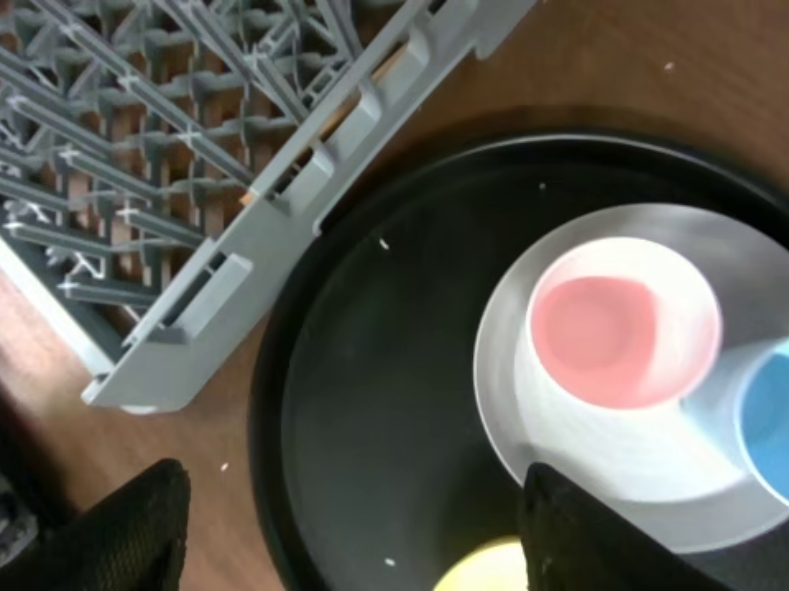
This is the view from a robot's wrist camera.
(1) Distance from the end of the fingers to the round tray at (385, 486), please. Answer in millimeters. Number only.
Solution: 254
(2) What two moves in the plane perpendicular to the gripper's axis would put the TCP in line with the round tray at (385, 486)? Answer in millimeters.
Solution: right: 21; down: 176
